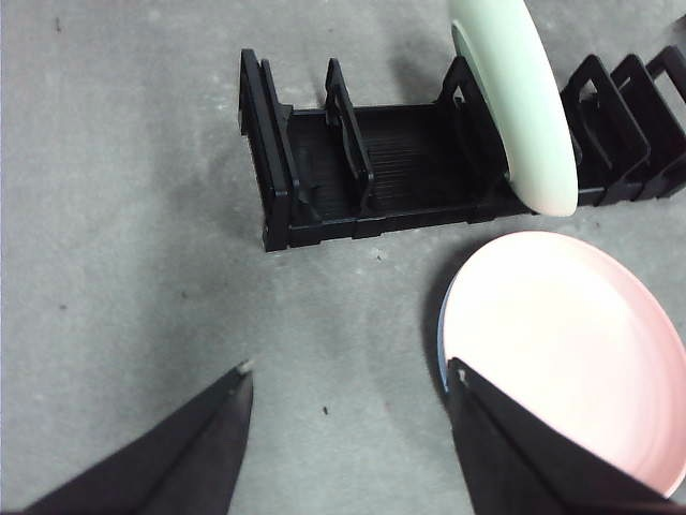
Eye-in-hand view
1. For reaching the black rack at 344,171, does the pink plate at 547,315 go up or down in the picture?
up
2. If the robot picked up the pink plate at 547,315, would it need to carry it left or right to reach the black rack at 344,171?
left
